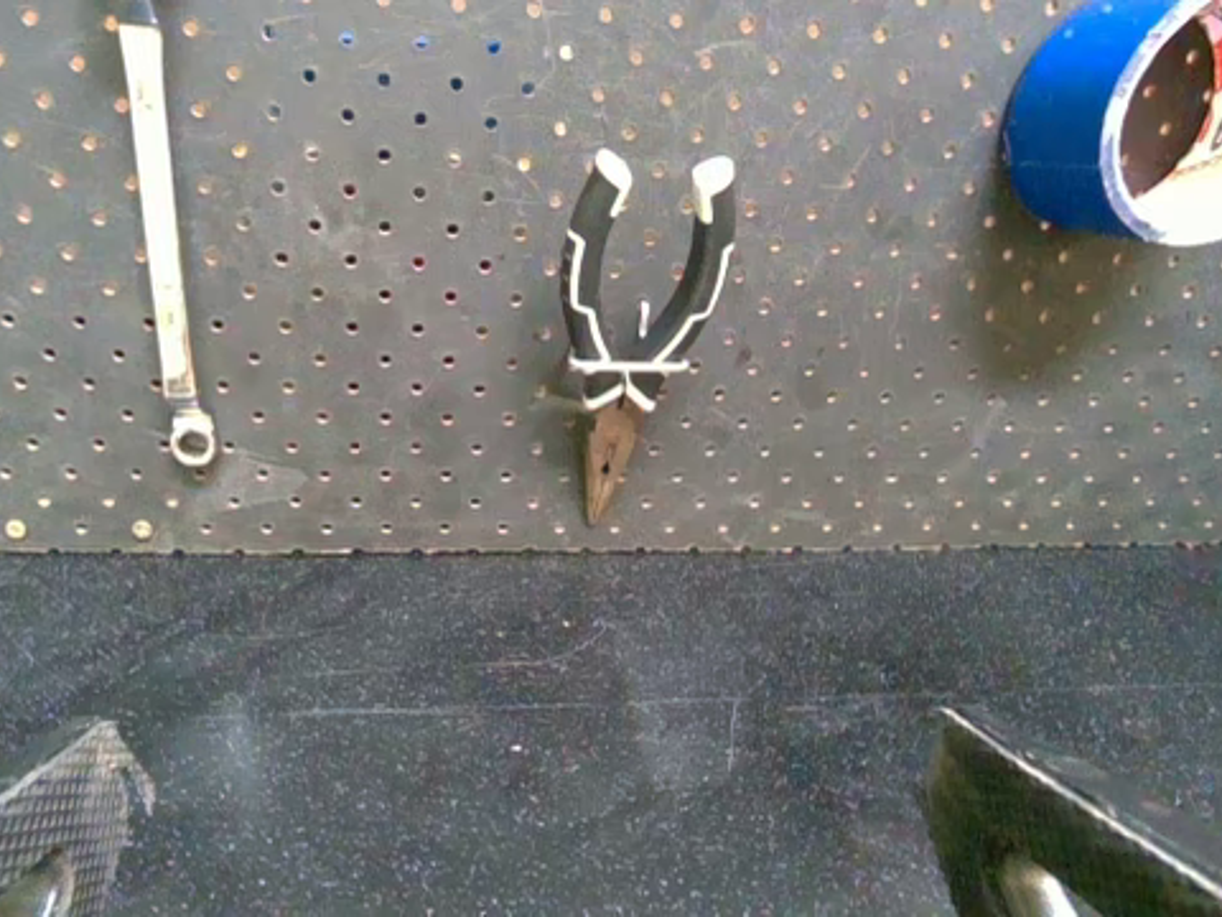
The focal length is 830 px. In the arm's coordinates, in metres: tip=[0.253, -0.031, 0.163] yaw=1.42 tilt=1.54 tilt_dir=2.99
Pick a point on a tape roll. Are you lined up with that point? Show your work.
Tape roll: at (1169, 131)
Going straight down, the gripper lands: below the image
Offset right in the image ~ 0.239 m
Offset up in the image ~ 0.293 m
Image right, in the arm's axes = (cos(yaw), sin(yaw)) = (cos(1.42), sin(1.42)) = (0.150, 0.989)
Image up, in the arm's axes = (-sin(yaw), cos(yaw)) = (-0.989, 0.150)
Move = offset right * image right + offset up * image up = 0.239 * (0.150, 0.989) + 0.293 * (-0.989, 0.150) = (-0.254, 0.280) m
New position = tip + move = (0.253, -0.031) + (-0.254, 0.280) = (-0.001, 0.249) m
Distance to move = sqrt((-0.254)**2 + 0.280**2) = 0.378 m
Lined up (within 0.02 m)? 0.378 >= 0.02, so no
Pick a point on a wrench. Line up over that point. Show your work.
Wrench: at (161, 199)
Going straight down, the gripper lands: below the image
Offset right in the image ~ -0.138 m
Offset up in the image ~ 0.225 m
Image right, in the arm's axes = (cos(yaw), sin(yaw)) = (cos(1.42), sin(1.42)) = (0.150, 0.989)
Image up, in the arm's axes = (-sin(yaw), cos(yaw)) = (-0.989, 0.150)
Move = offset right * image right + offset up * image up = -0.138 * (0.150, 0.989) + 0.225 * (-0.989, 0.150) = (-0.243, -0.103) m
New position = tip + move = (0.253, -0.031) + (-0.243, -0.103) = (0.010, -0.134) m
Distance to move = sqrt((-0.243)**2 + (-0.103)**2) = 0.264 m
Lined up before the move (within 0.02 m)? 0.264 >= 0.02, so no
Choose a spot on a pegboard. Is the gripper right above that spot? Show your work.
Pegboard: at (976, 380)
Going straight down, the gripper lands: below the image
Offset right in the image ~ 0.200 m
Offset up in the image ~ 0.288 m
Image right, in the arm's axes = (cos(yaw), sin(yaw)) = (cos(1.42), sin(1.42)) = (0.150, 0.989)
Image up, in the arm's axes = (-sin(yaw), cos(yaw)) = (-0.989, 0.150)
Move = offset right * image right + offset up * image up = 0.200 * (0.150, 0.989) + 0.288 * (-0.989, 0.150) = (-0.255, 0.241) m
New position = tip + move = (0.253, -0.031) + (-0.255, 0.241) = (-0.002, 0.210) m
Distance to move = sqrt((-0.255)**2 + 0.241**2) = 0.351 m
Lined up (within 0.02 m)? 0.351 >= 0.02, so no
